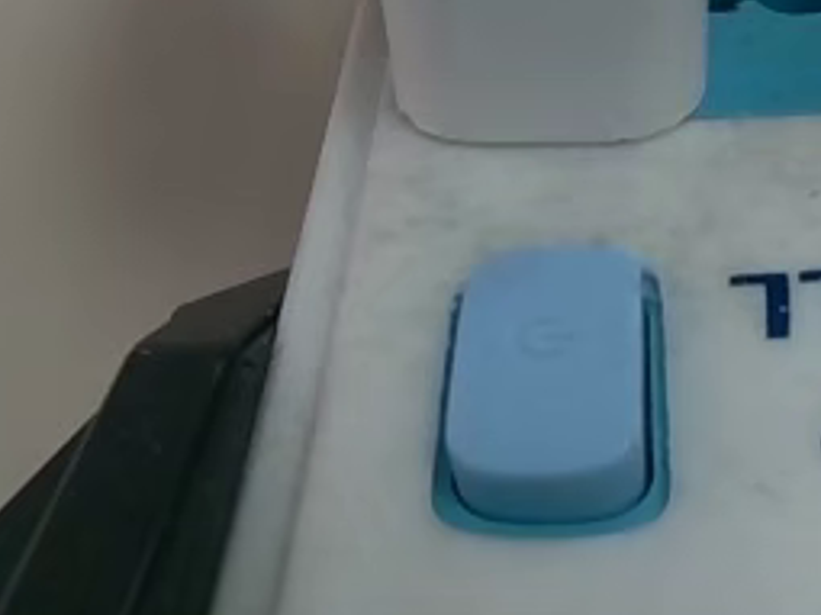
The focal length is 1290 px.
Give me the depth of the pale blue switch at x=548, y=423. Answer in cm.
Around 6.7 cm.

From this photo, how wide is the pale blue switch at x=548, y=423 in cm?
Around 1.1 cm.

